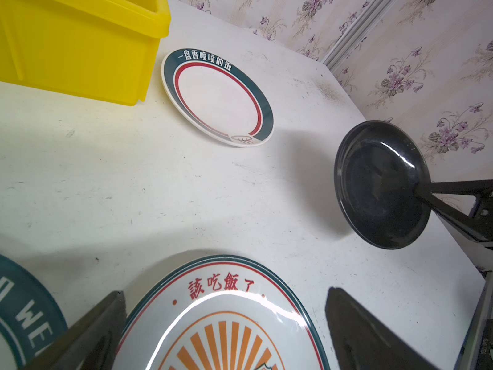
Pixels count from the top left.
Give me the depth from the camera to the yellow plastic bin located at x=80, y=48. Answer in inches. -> 6.6 inches
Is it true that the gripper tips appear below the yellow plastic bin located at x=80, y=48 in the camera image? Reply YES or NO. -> YES
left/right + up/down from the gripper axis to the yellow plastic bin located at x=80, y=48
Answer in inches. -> 4.6 inches to the left / 4.1 inches up
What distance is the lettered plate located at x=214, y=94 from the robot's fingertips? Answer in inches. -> 11.4 inches
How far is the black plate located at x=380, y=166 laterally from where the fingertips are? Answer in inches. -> 8.2 inches to the right
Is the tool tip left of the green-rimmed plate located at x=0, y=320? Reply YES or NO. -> NO
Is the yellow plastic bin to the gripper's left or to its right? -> left
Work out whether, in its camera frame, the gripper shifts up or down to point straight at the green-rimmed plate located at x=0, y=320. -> down
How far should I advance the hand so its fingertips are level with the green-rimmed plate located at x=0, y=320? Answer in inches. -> 0.4 inches
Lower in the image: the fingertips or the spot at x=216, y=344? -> the spot at x=216, y=344
